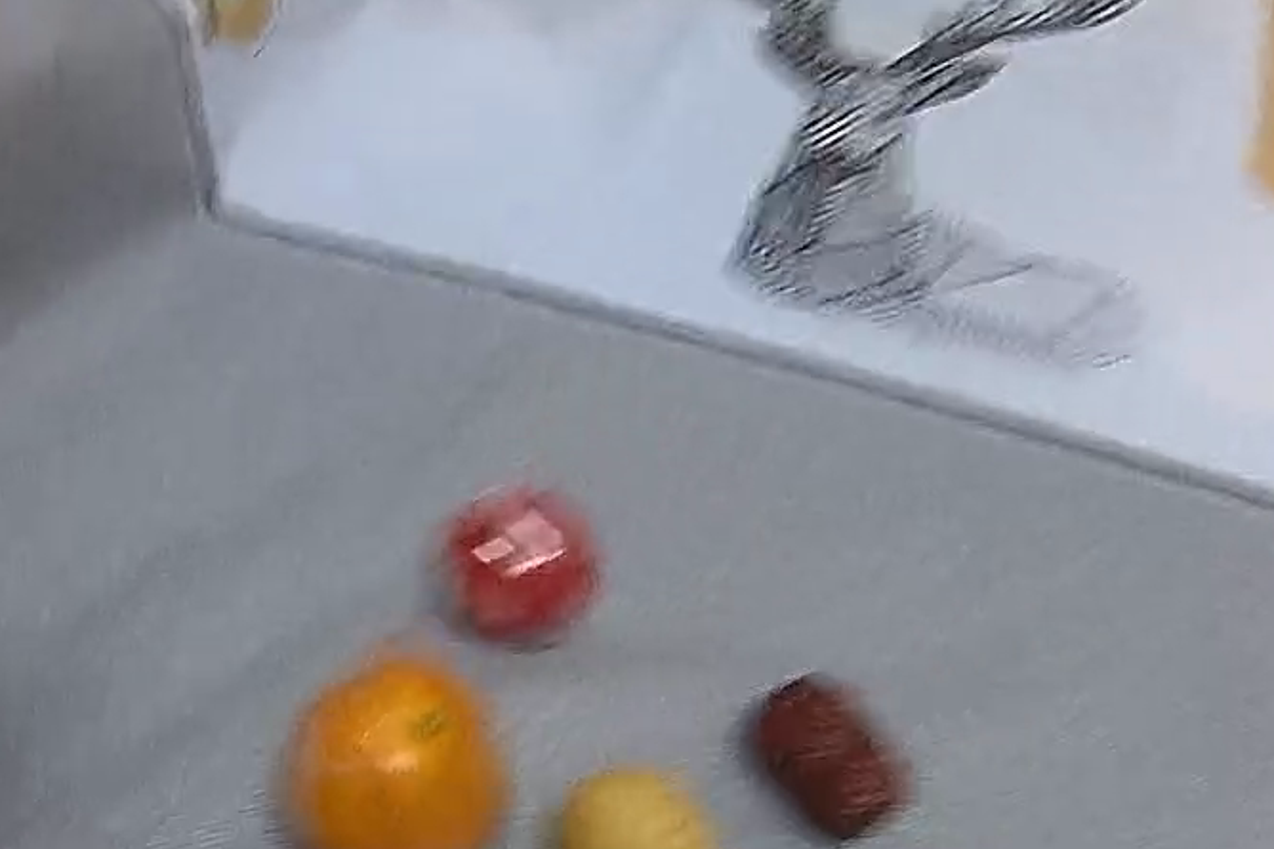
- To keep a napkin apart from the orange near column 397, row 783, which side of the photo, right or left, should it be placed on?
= right
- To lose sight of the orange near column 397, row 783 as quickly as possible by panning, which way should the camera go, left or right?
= right
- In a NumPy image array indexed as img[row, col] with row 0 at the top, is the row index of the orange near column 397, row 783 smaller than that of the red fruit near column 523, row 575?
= no
